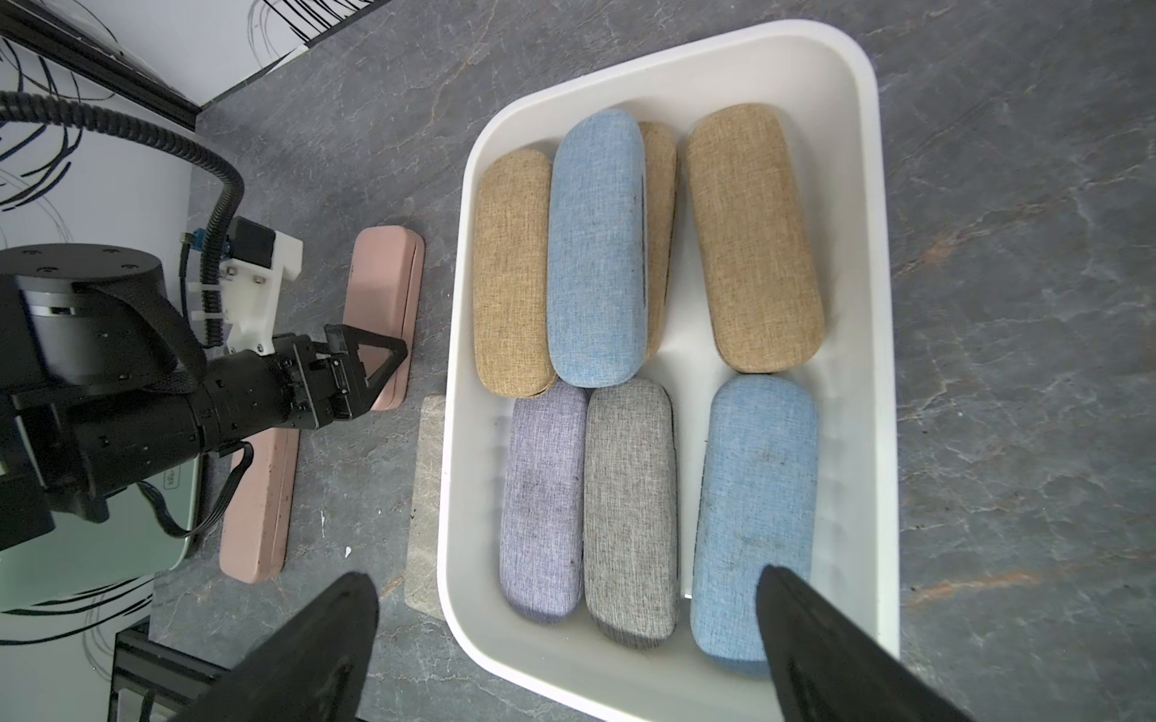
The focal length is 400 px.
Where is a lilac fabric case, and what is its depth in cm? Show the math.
Location: (539, 555)
Endpoints: (503, 500), (582, 502)
Apparent size = sqrt((582 - 503)^2 + (502 - 500)^2) = 79 px
Actual size ≈ 5.7 cm
Distance = focal length * actual size / apparent size = 400 * 5.7 / 79 = 28.9 cm
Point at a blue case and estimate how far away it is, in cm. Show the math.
Location: (596, 274)
Endpoints: (597, 114), (597, 387)
Apparent size = 387 - 114 = 273 px
Actual size ≈ 15.5 cm
Distance = focal length * actual size / apparent size = 400 * 15.5 / 273 = 22.7 cm
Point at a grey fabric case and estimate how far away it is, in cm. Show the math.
Location: (632, 482)
Endpoints: (584, 513), (676, 512)
Apparent size = sqrt((676 - 584)^2 + (513 - 512)^2) = 92 px
Actual size ≈ 5.9 cm
Distance = focal length * actual size / apparent size = 400 * 5.9 / 92 = 25.7 cm
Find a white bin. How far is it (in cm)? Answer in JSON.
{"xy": [796, 66], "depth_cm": 22.6}
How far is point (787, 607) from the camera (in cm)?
8.3
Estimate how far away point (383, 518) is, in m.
0.385
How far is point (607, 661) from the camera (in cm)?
24.5
